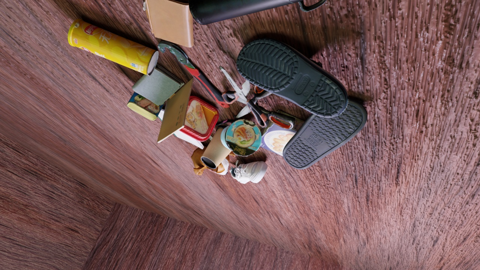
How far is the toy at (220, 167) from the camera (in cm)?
129.0
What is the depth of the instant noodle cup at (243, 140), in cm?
105.7
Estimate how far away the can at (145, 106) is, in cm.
107.3
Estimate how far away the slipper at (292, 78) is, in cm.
72.6
